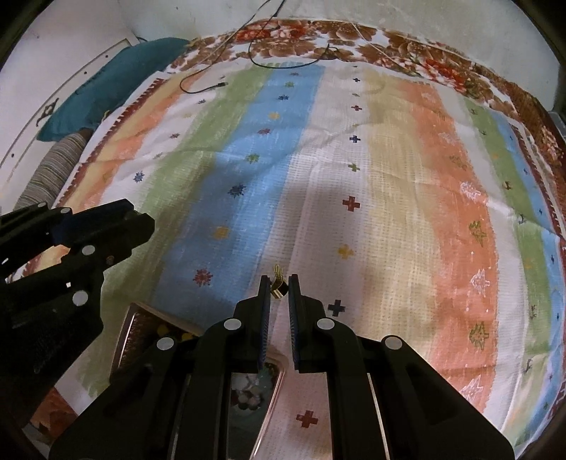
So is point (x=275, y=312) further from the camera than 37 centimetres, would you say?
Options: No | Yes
No
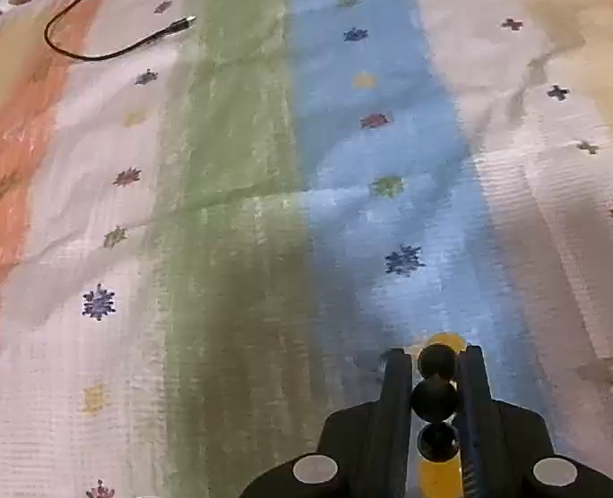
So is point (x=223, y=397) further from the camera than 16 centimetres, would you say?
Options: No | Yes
Yes
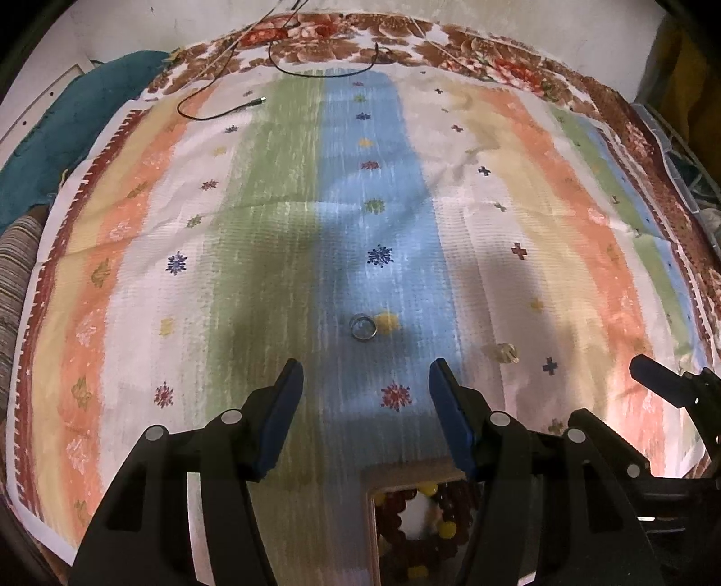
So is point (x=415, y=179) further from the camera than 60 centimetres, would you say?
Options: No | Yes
No
